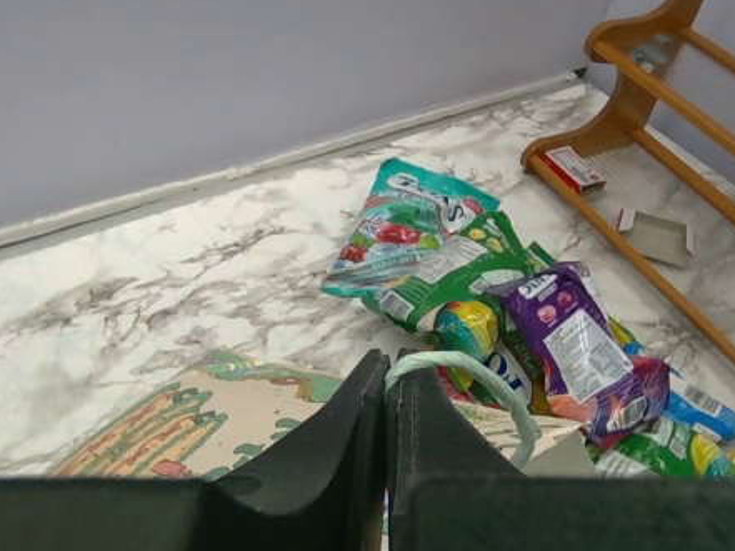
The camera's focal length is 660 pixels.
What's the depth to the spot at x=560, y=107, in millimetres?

Maybe 850 mm.

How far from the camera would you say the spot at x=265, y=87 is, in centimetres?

Its depth is about 66.8 cm.

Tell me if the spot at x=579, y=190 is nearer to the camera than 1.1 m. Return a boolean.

True

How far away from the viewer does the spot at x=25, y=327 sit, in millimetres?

Roughly 539 mm from the viewpoint.

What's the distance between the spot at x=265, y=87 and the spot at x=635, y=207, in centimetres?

~42.1 cm

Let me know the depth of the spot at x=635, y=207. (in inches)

Its depth is about 28.1 in.

